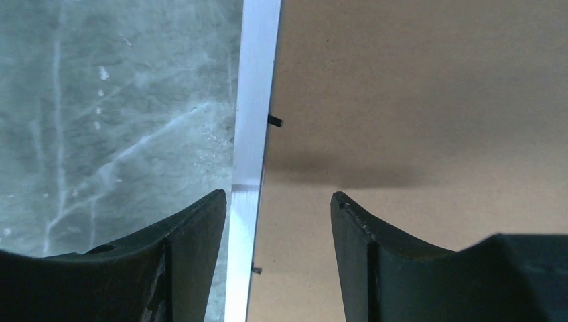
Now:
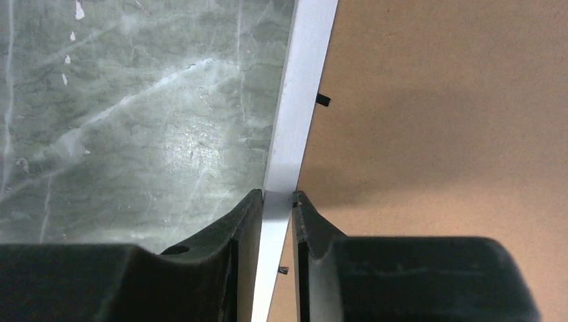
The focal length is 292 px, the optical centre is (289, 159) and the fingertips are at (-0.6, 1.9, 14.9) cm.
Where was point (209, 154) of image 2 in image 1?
[216, 180]
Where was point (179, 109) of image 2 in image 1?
[187, 144]
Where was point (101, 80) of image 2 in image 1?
[124, 124]
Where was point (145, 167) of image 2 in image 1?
[164, 191]
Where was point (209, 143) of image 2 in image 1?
[215, 170]
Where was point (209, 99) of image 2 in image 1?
[211, 135]
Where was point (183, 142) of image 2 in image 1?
[193, 171]
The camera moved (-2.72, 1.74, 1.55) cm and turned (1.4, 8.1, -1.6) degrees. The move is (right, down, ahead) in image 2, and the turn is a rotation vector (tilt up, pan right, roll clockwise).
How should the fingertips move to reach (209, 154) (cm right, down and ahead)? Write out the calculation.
Match in image 1: (216, 180)
Lens distortion: small
Corrected for the turn = (216, 180) rotated by (-1.4, -8.1, 1.6) degrees = (169, 186)
Parallax in x = 169 - 209 = -40 px
Pixels from centre = 169 - 289 = -120 px
Depth = (focal length * move right - pixels from centre * move ahead) / parallax = (292 * (-2.72) - (-120) * 1.55) / (-40) = (-794.24 - (-186)) / (-40) = -608.24 / (-40) = 15.2 cm
Right of the camera = (x - centre x) * depth / focal length = (209 - 289) * 15.2 / 292 = -4.2 cm
Down from the camera = (y - centre y) * depth / focal length = (154 - 159) * 15.2 / 292 = -0.3 cm
From the fingertips = (right, down, depth) - fingertips = (-4.2, -0.3, 15.2) - (-0.6, 1.9, 14.9) = (-3.6, -2.2, 0.3) cm
Would closing now pinch that exact spot? no
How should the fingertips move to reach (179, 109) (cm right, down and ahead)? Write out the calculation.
Match in image 1: (187, 144)
Lens distortion: small
Corrected for the turn = (187, 144) rotated by (-1.4, -8.1, 1.6) degrees = (138, 147)
Parallax in x = 138 - 179 = -41 px
Pixels from centre = 138 - 289 = -151 px
Depth = (focal length * move right - pixels from centre * move ahead) / parallax = (292 * (-2.72) - (-151) * 1.55) / (-41) = (-794.24 - (-234.05)) / (-41) = -560.19 / (-41) = 13.7 cm
Right of the camera = (x - centre x) * depth / focal length = (179 - 289) * 13.7 / 292 = -5.2 cm
Down from the camera = (y - centre y) * depth / focal length = (109 - 159) * 13.7 / 292 = -2.3 cm
From the fingertips = (right, down, depth) - fingertips = (-5.2, -2.3, 13.7) - (-0.6, 1.9, 14.9) = (-4.6, -4.2, -1.2) cm
Would closing now pinch that exact spot? no
